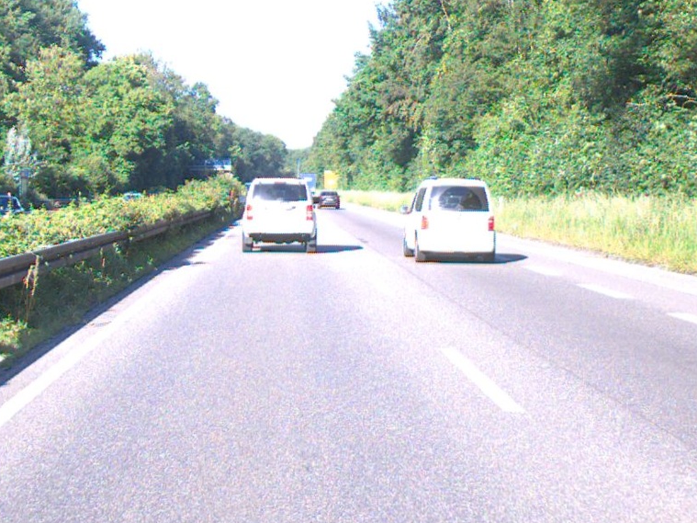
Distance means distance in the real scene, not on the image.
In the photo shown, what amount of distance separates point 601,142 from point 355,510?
4457 cm

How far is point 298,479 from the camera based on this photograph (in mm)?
8074

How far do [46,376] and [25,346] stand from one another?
2.21 m

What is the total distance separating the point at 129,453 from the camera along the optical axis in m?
8.75

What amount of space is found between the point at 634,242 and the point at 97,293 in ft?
60.9

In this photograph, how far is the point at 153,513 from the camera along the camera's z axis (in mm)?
7176

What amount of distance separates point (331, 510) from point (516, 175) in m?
63.5

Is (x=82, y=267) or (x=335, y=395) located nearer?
(x=335, y=395)

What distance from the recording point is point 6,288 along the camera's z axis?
15.7 m

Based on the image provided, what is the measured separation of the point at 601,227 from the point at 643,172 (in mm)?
8000

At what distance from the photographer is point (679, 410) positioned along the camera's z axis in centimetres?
1091

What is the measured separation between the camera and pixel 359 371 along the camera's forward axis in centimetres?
1281

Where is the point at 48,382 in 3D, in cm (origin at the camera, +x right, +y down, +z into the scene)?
(-237, 91, 1170)

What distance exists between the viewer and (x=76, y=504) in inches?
287

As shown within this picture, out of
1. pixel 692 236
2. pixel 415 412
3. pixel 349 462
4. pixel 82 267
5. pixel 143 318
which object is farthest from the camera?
pixel 692 236

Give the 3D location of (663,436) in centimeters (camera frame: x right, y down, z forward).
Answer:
(202, 107, 965)

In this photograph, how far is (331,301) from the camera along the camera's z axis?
20.7 m

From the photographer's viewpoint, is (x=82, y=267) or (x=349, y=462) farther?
(x=82, y=267)

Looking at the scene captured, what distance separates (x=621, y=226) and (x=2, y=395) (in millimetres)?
28779

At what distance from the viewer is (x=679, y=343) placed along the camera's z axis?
1584 cm

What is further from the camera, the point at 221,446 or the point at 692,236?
the point at 692,236

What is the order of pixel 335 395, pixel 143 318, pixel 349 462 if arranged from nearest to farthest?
pixel 349 462 < pixel 335 395 < pixel 143 318

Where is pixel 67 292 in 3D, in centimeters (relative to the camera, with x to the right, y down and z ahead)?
(-353, 37, 1855)
